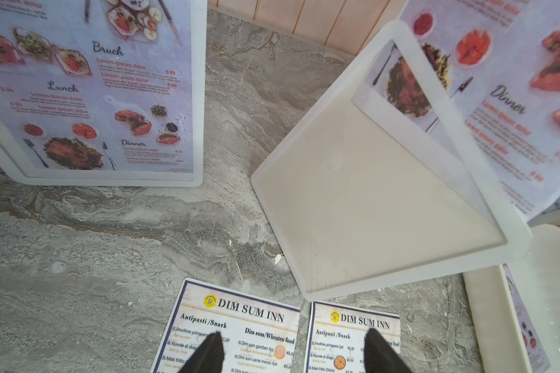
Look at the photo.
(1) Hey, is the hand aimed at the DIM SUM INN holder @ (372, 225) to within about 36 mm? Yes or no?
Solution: no
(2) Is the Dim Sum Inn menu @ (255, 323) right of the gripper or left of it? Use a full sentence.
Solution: To reach the Dim Sum Inn menu @ (255, 323), the hand has to go left.
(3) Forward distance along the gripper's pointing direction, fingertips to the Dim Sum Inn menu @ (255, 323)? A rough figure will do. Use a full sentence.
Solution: Counting only the direction the gripper points, the Dim Sum Inn menu @ (255, 323) is ahead of the jaw tips by 119 mm.
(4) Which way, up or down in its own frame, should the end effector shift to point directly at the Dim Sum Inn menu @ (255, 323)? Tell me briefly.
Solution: Move the gripper down.
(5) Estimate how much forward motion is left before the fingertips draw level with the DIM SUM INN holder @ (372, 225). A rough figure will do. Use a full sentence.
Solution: The approach depth from the fingertips to the DIM SUM INN holder @ (372, 225) is about 111 mm.
